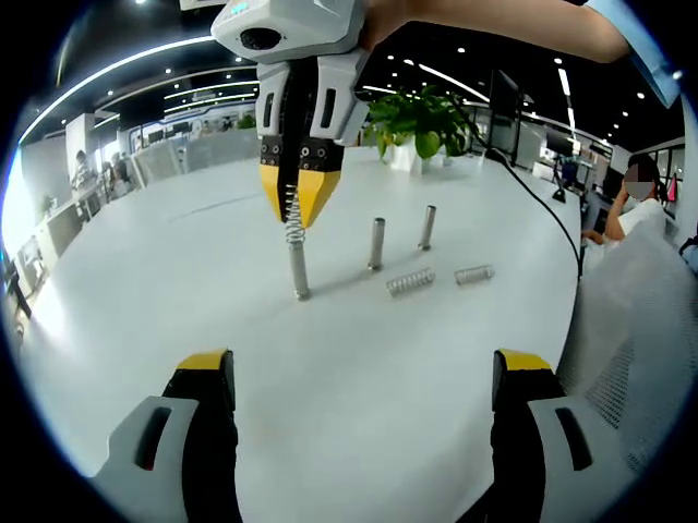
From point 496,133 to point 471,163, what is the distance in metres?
4.977

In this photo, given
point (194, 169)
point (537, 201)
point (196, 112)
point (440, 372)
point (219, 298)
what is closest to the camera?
point (440, 372)

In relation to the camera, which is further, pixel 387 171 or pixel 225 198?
pixel 387 171

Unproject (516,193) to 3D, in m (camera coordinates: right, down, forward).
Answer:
(0.557, -0.216, 0.650)

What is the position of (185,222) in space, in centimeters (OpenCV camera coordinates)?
(-32.9, -6.2, 35.1)

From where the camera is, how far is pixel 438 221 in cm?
37.7

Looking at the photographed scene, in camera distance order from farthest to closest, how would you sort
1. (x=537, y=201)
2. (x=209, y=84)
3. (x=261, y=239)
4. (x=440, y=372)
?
1. (x=209, y=84)
2. (x=537, y=201)
3. (x=261, y=239)
4. (x=440, y=372)

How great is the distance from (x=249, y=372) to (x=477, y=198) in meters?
0.590

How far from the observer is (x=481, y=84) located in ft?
12.390

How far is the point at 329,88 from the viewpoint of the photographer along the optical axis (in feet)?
0.371

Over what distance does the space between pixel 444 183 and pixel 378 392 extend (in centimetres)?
62.3

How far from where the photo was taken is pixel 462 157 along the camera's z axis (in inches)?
51.15

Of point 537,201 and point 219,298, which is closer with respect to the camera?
point 219,298

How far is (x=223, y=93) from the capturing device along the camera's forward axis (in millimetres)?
3839

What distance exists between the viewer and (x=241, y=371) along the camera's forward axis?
14.0 cm

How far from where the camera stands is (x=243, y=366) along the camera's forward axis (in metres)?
0.144

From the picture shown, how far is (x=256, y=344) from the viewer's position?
0.162 m

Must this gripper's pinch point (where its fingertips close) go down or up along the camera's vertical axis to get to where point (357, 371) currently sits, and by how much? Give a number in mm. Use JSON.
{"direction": "down", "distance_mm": 25}

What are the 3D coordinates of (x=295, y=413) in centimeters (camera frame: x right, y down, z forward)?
(-4.0, 10.2, 11.9)

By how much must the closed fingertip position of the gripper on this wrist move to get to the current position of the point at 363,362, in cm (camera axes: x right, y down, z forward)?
(0.1, 2.1, 4.2)

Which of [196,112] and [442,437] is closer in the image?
[442,437]

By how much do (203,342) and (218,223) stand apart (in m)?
0.254

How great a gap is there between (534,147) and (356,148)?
534.0 cm

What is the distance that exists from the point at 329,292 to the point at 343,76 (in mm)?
183

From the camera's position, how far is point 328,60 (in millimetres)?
102

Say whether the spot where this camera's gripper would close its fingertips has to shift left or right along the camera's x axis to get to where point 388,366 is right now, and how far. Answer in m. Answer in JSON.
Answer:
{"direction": "right", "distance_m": 0.019}

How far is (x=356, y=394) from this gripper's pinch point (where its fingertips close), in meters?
0.040
